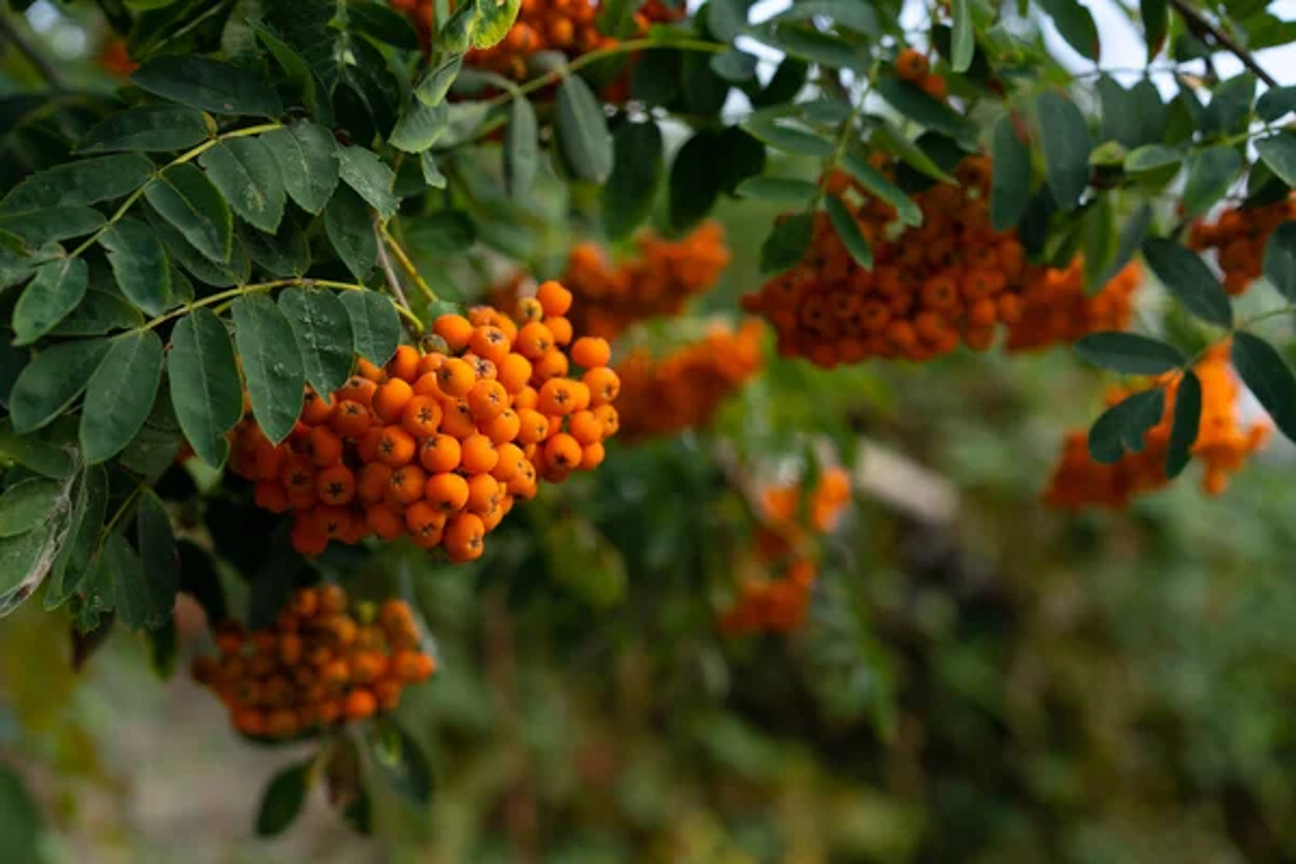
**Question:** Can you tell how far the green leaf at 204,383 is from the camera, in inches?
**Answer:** 17.6 inches.

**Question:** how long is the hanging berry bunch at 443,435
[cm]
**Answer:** 9.3 centimeters.

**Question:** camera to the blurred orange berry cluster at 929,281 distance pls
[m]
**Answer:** 0.569 meters.

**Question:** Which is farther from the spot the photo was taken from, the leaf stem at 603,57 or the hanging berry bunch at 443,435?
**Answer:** The leaf stem.

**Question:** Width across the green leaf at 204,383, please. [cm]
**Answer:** 1.7 centimeters.

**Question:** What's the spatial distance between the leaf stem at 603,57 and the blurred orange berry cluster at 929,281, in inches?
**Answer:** 4.9 inches.

